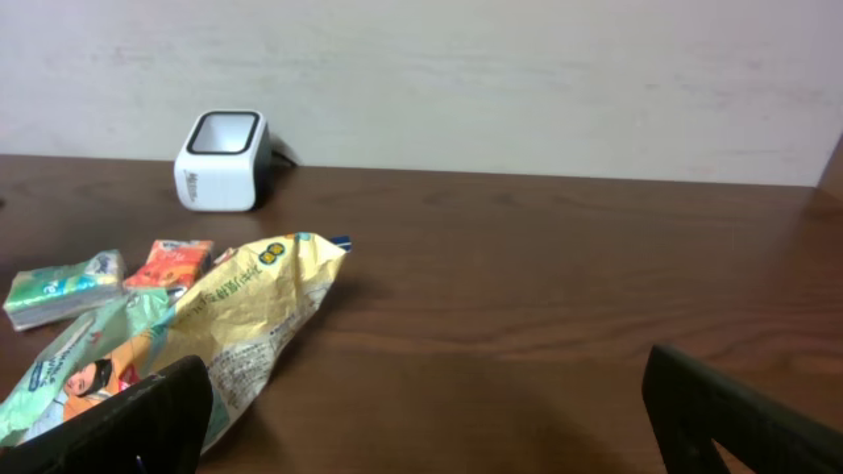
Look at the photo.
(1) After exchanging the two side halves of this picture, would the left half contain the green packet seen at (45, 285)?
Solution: No.
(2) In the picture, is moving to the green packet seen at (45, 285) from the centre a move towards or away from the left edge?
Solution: Towards.
